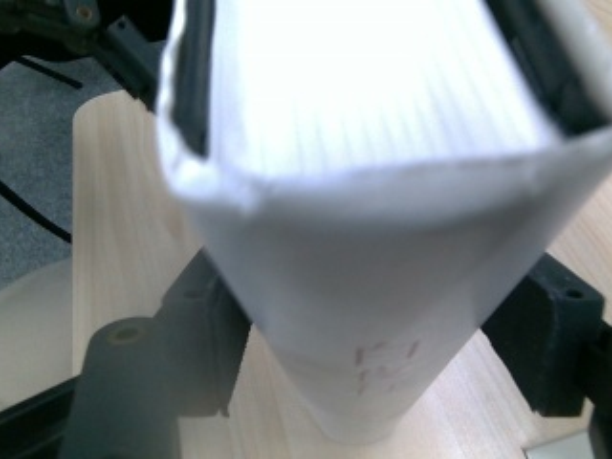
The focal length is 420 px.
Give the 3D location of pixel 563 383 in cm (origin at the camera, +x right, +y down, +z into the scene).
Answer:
(4.7, 2.8, 7.4)

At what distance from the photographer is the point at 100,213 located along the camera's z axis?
0.302 metres

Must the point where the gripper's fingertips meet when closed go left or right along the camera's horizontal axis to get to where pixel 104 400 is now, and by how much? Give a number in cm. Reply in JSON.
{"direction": "left", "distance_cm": 4.1}

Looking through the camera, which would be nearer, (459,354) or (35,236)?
(459,354)

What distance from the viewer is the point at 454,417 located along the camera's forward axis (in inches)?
8.25

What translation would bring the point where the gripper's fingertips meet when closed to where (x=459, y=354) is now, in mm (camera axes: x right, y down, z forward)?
(70, 63, 114)

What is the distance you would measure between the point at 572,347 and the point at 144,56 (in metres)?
0.160

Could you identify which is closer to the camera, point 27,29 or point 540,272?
point 540,272

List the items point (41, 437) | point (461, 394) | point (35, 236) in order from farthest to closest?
point (35, 236) → point (461, 394) → point (41, 437)

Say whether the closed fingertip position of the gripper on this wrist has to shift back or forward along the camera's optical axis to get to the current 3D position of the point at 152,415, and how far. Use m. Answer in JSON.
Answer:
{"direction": "back", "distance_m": 0.059}

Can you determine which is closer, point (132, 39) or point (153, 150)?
point (132, 39)

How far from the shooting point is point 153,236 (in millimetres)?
287

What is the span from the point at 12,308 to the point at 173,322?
11.72 inches

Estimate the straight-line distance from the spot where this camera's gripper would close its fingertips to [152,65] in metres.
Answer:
0.108

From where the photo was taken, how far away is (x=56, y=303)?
0.987 ft

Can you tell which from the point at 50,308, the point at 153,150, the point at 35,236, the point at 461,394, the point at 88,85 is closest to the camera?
the point at 461,394

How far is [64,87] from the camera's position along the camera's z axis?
58.24 inches

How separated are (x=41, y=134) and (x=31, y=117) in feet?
0.335

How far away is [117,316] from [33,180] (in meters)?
1.231

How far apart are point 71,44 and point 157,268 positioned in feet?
0.488

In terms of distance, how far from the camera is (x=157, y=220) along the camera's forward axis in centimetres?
29.4

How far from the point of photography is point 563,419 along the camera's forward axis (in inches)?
8.00

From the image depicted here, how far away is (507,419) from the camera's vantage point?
0.206 metres

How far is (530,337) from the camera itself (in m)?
0.077

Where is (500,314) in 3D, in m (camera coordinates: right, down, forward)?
(0.043, 0.019, 0.089)

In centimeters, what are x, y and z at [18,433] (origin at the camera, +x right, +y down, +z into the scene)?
(-4.2, 3.0, 6.4)

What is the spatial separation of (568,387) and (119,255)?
0.270 m
